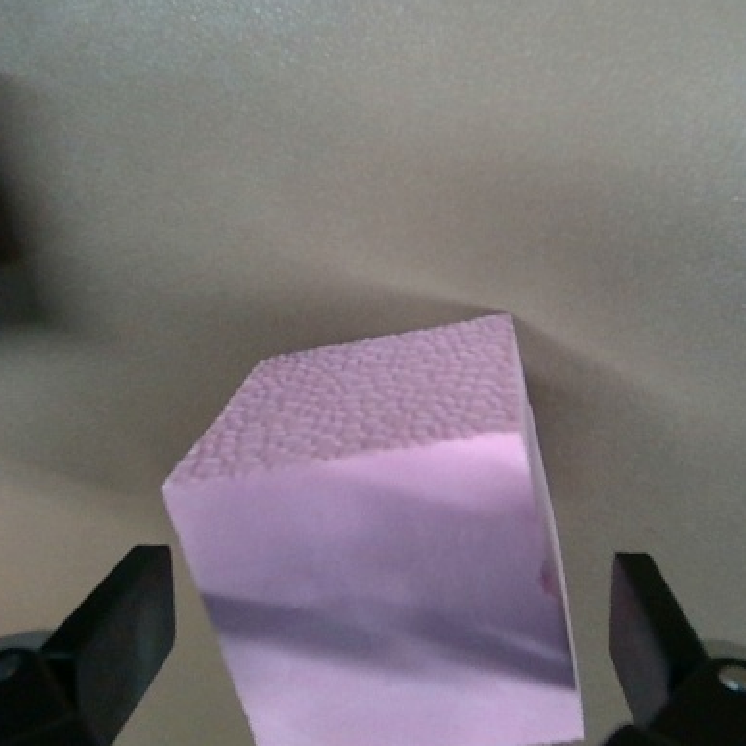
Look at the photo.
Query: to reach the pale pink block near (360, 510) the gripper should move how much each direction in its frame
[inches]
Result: 0.1 inches left, then 1.3 inches up, then 1.6 inches back
